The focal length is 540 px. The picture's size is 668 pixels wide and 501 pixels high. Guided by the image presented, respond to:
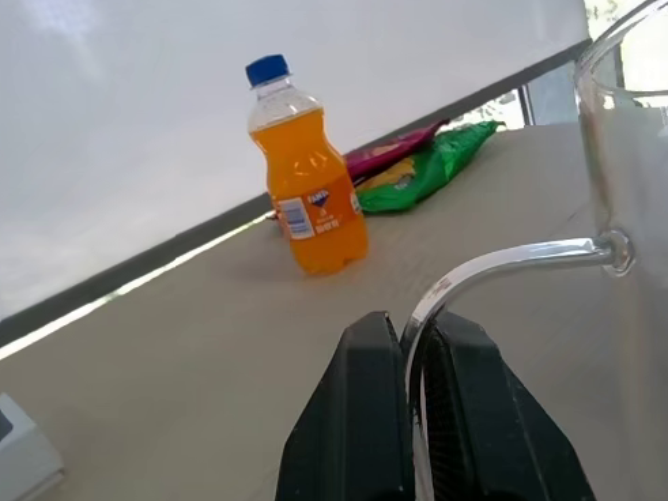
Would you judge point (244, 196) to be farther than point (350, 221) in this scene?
Yes

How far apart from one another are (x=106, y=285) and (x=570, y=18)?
3.959 ft

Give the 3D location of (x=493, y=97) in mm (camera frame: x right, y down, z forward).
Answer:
(333, -318, 1132)

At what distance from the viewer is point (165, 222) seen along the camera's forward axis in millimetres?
738

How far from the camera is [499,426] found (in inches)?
2.48

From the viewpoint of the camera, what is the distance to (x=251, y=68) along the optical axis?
403 mm

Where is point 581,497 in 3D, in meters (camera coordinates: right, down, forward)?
(0.028, 0.028, 0.058)

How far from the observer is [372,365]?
0.07 meters

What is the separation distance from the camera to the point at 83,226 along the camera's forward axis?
68.1 centimetres

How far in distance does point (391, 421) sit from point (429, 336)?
2.3 centimetres

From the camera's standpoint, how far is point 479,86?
1.11 m

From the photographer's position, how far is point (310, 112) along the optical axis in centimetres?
40.5

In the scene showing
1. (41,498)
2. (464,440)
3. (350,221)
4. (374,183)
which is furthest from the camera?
(374,183)

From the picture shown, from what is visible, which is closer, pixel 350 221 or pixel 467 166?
pixel 350 221

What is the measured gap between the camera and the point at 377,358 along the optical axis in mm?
74

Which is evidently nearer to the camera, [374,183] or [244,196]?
[374,183]

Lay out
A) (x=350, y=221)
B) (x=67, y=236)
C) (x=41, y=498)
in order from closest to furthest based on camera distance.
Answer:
(x=41, y=498) < (x=350, y=221) < (x=67, y=236)

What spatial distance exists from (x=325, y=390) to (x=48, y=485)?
263 millimetres

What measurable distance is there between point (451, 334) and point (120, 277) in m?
0.68

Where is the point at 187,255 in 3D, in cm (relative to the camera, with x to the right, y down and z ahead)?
(-20.1, 0.8, 75.1)

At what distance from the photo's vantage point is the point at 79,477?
0.883 ft

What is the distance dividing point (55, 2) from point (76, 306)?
14.18 inches

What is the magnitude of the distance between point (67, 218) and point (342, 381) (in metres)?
0.68
